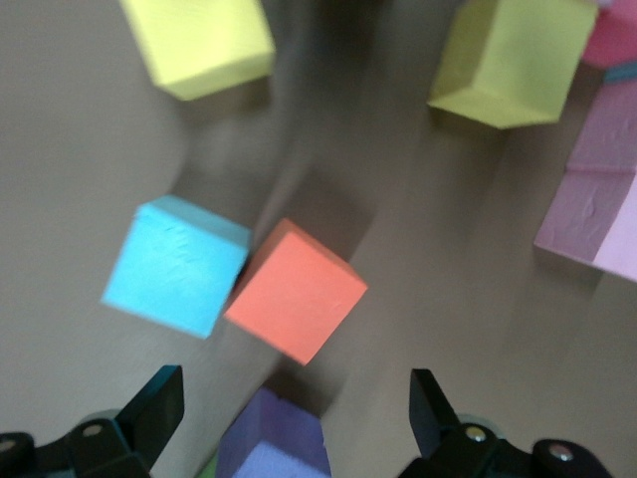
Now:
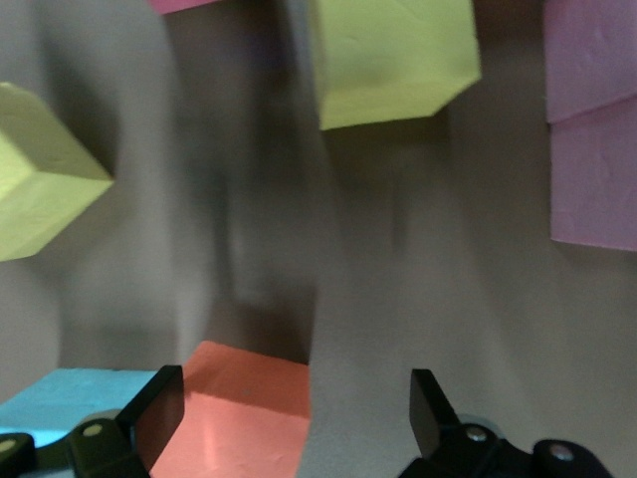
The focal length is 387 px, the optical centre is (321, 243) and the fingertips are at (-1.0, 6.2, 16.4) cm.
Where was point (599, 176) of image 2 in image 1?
[584, 212]
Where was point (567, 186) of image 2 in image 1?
[560, 212]
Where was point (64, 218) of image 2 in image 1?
[226, 84]
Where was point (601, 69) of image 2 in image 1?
[618, 146]
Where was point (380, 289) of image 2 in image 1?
[414, 232]
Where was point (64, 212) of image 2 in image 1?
[231, 80]
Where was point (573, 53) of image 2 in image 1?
[605, 128]
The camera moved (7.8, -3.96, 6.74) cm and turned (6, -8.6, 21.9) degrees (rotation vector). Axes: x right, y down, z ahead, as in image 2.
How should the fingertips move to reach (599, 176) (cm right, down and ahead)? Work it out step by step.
Same point in image 1: (584, 212)
Lens distortion: small
With the camera's turn undone = (584, 212) rotated by (-6, 8.6, -21.9) degrees = (645, 133)
Parallax in x = 645 − 599 = 46 px
Pixels from centre = 645 − 321 = 324 px
Depth = (focal length × move right − pixels from centre × move ahead) ÷ parallax = (387 × 7.8 − 324 × 6.74) ÷ 46 = (3018.6 − 2183.76) ÷ 46 = 834.84 ÷ 46 = 18.1 cm
Right of the camera ≈ 13.2 cm
Down from the camera ≈ -3.2 cm
Offset = (right, down, depth) − fingertips = (13.2, -3.2, 18.1) − (-1.0, 6.2, 16.4) = (14.2, -9.4, 1.7) cm
If I closed now, would that point be between the fingertips? no
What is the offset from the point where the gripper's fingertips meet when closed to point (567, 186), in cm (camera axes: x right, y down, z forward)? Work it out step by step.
Same point in image 1: (560, 212)
Lens distortion: small
With the camera's turn undone = (560, 212) rotated by (-6, 8.6, -21.9) degrees = (618, 144)
Parallax in x = 618 − 567 = 51 px
Pixels from centre = 618 − 321 = 297 px
Depth = (focal length × move right − pixels from centre × move ahead) ÷ parallax = (387 × 7.8 − 297 × 6.74) ÷ 51 = (3018.6 − 2001.78) ÷ 51 = 1016.82 ÷ 51 = 19.9 cm
Right of the camera ≈ 12.8 cm
Down from the camera ≈ -2.9 cm
Offset = (right, down, depth) − fingertips = (12.8, -2.9, 19.9) − (-1.0, 6.2, 16.4) = (13.8, -9.1, 3.5) cm
If I closed now, would that point be between the fingertips? no
